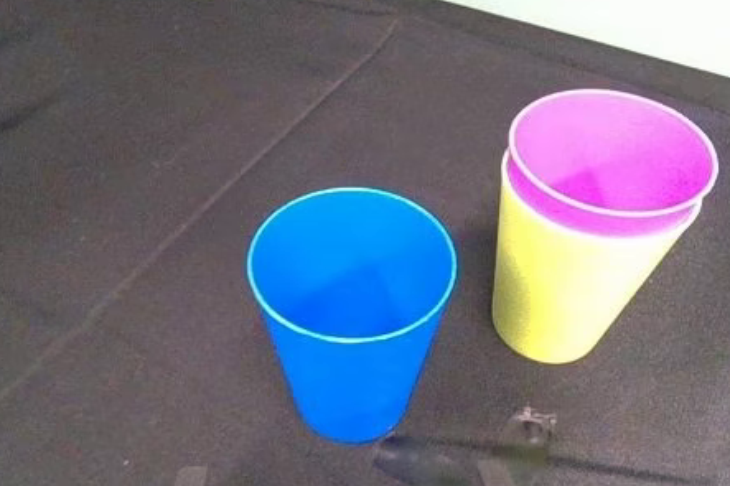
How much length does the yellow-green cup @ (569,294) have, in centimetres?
9.8 centimetres.

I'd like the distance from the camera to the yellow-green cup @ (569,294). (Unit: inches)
8.8 inches.

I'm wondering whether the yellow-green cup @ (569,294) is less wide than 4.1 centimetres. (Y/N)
N.

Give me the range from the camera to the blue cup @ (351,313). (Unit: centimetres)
26.1 centimetres.

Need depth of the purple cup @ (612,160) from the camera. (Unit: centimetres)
24.1 centimetres.

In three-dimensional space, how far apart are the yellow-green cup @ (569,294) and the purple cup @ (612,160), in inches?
2.2 inches.

